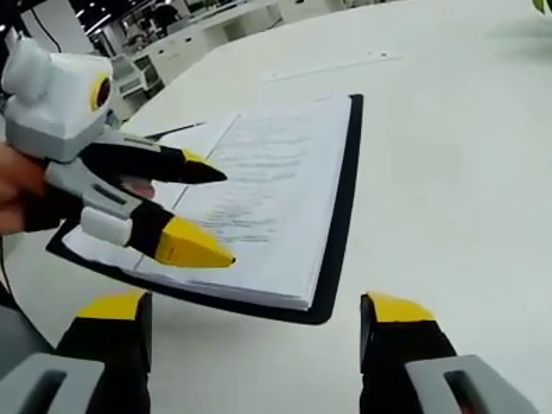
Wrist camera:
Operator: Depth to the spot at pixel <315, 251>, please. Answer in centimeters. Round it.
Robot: 22 centimeters
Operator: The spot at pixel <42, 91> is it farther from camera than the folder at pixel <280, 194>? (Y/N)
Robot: N
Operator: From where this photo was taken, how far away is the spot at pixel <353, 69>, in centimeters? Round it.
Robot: 47 centimeters
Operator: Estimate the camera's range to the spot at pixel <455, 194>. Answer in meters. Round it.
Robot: 0.22 meters
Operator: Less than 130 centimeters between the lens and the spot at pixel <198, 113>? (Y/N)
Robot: Y
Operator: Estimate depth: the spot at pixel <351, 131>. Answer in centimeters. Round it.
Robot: 33 centimeters
